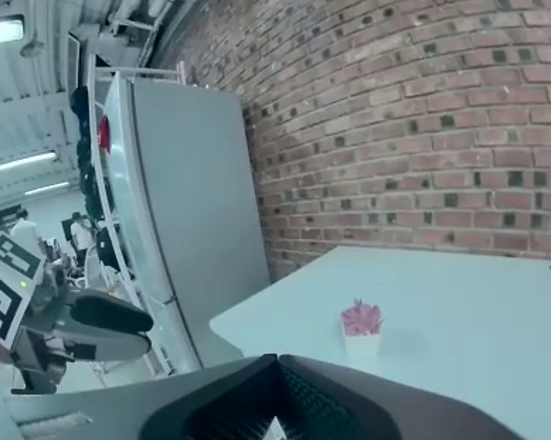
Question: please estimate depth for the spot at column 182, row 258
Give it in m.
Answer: 0.748

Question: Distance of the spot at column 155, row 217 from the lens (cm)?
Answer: 68.4

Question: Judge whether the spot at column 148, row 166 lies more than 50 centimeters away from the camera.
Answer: yes

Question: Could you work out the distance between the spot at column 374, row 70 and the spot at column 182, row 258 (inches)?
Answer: 36.9

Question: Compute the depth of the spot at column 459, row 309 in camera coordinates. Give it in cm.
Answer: 29.7

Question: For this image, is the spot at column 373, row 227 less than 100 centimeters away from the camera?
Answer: yes

